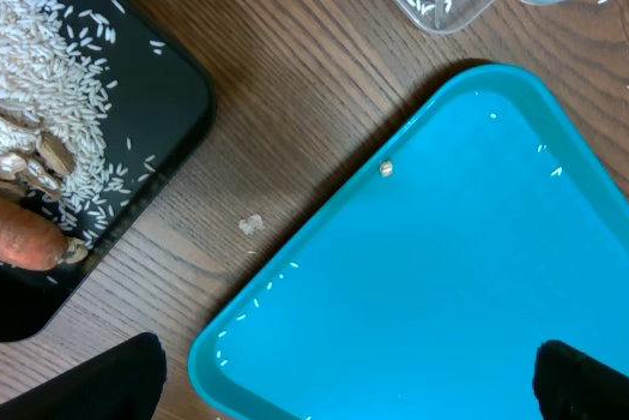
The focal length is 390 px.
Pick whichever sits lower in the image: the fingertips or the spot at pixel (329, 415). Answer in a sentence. In the image, the spot at pixel (329, 415) appears lower than the fingertips.
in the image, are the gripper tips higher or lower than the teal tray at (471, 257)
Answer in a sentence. In the image, the gripper tips appear lower than the teal tray at (471, 257).
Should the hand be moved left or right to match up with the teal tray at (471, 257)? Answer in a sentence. Aligning the TCP with the teal tray at (471, 257) requires a shift to the right.
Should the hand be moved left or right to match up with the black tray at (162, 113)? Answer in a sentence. Aligning the TCP with the black tray at (162, 113) requires a shift to the left.
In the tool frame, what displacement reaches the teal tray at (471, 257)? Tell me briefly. Move 87 millimetres right, 76 millimetres down and 167 millimetres forward.
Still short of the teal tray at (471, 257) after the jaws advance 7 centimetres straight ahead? yes
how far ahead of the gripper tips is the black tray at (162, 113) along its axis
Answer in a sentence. The forward offset of the black tray at (162, 113) from the gripper's fingertips along the gripper's pointing direction is 144 millimetres.
